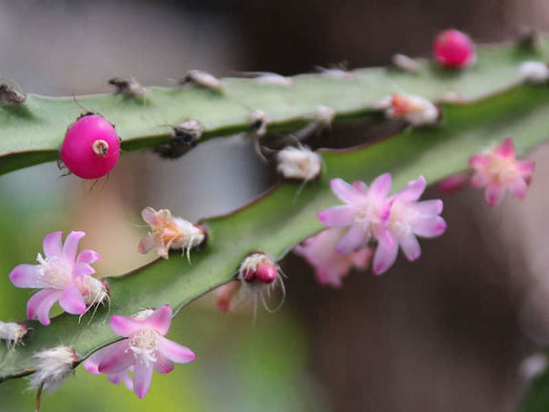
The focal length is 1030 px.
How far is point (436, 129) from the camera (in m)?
0.133
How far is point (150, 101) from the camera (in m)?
0.120
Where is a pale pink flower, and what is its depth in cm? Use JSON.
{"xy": [141, 349], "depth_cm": 10.3}
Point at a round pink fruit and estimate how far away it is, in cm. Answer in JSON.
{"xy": [90, 147], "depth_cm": 10.7}
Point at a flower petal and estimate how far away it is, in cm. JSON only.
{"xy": [142, 377], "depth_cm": 10.4}
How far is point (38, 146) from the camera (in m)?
0.111
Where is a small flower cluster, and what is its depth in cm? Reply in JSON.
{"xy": [372, 226], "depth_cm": 11.4}
